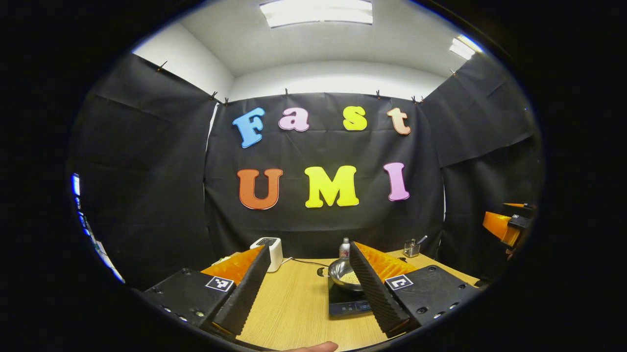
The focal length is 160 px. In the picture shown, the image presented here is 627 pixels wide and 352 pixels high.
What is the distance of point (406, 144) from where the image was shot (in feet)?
3.454

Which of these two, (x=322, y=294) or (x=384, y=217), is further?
(x=384, y=217)

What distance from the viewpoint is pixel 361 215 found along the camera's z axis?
3.169ft

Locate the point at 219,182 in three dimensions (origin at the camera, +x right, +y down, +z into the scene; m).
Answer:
(-0.661, 0.023, 0.977)

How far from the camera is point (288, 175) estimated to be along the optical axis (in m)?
1.033

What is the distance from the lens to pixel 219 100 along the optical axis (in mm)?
1118

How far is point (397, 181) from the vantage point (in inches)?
38.96

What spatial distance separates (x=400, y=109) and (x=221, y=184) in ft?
5.372

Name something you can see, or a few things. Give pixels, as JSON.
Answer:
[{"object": "pot", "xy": [340, 271]}, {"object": "tabletop", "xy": [294, 303]}]

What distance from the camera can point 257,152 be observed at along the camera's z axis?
105.3cm

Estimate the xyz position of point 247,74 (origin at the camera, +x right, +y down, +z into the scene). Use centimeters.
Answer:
(-105.8, -193.6, 181.6)

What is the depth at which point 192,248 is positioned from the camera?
693mm

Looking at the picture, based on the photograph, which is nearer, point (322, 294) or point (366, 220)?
point (322, 294)

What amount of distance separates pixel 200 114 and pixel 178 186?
26.15 inches

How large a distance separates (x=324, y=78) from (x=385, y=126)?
4.283ft

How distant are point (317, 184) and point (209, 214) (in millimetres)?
809

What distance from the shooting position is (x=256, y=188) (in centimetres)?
99.9

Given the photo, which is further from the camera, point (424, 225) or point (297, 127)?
point (297, 127)
